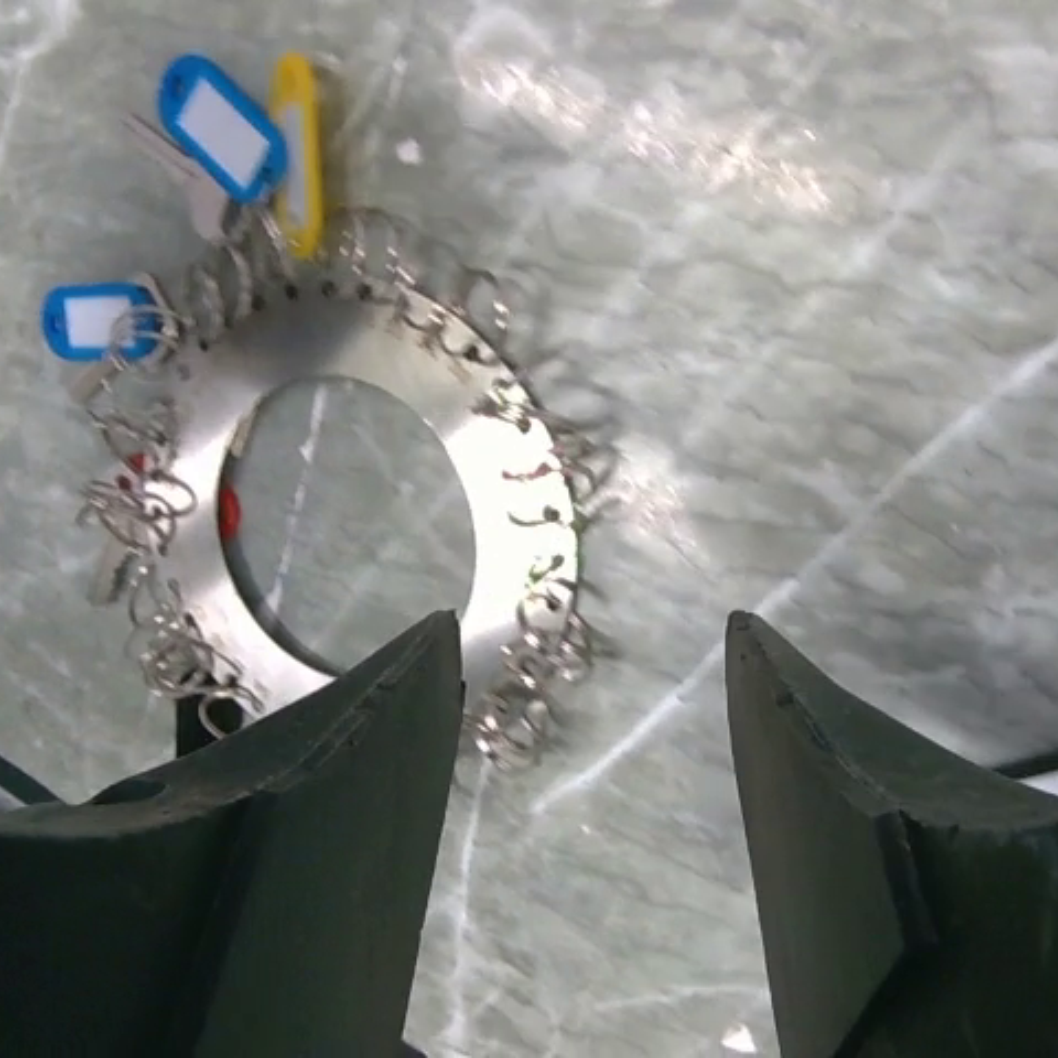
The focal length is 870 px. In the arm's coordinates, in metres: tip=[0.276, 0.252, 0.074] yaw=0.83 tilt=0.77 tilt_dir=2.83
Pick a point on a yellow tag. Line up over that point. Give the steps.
Yellow tag: at (292, 82)
Spot straight below the gripper: (701, 556)
Offset right in the picture ≈ -0.103 m
Offset up in the picture ≈ 0.114 m
Picture right, in the arm's axes = (cos(yaw), sin(yaw)) = (cos(0.83), sin(0.83)) = (0.675, 0.738)
Picture up, in the arm's axes = (-sin(yaw), cos(yaw)) = (-0.738, 0.675)
Move = offset right × picture right + offset up × picture up = -0.103 × (0.675, 0.738) + 0.114 × (-0.738, 0.675) = (-0.154, 0.001) m
New position = tip + move = (0.276, 0.252) + (-0.154, 0.001) = (0.122, 0.253) m
Distance to move = √((-0.154)² + 0.001²) = 0.154 m
Already lined up (within 0.02 m)? 0.154 ≥ 0.02, so no
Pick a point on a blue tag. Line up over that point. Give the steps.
Blue tag: at (82, 314)
Spot straight below the gripper: (701, 556)
Offset right in the picture ≈ -0.191 m
Offset up in the picture ≈ 0.060 m
Picture right, in the arm's axes = (cos(yaw), sin(yaw)) = (cos(0.83), sin(0.83)) = (0.675, 0.738)
Picture up, in the arm's axes = (-sin(yaw), cos(yaw)) = (-0.738, 0.675)
Move = offset right × picture right + offset up × picture up = -0.191 × (0.675, 0.738) + 0.060 × (-0.738, 0.675) = (-0.173, -0.100) m
New position = tip + move = (0.276, 0.252) + (-0.173, -0.100) = (0.103, 0.152) m
Distance to move = √((-0.173)² + (-0.100)²) = 0.200 m
Already lined up (within 0.02 m)? 0.200 ≥ 0.02, so no
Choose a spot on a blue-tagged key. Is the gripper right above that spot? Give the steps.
Blue-tagged key: at (210, 115)
Spot straight below the gripper: (701, 556)
Offset right in the picture ≈ -0.133 m
Offset up in the picture ≈ 0.110 m
Picture right, in the arm's axes = (cos(yaw), sin(yaw)) = (cos(0.83), sin(0.83)) = (0.675, 0.738)
Picture up, in the arm's axes = (-sin(yaw), cos(yaw)) = (-0.738, 0.675)
Move = offset right × picture right + offset up × picture up = -0.133 × (0.675, 0.738) + 0.110 × (-0.738, 0.675) = (-0.171, -0.024) m
New position = tip + move = (0.276, 0.252) + (-0.171, -0.024) = (0.105, 0.228) m
Distance to move = √((-0.171)² + (-0.024)²) = 0.173 m
Lined up (within 0.02 m)? 0.173 ≥ 0.02, so no
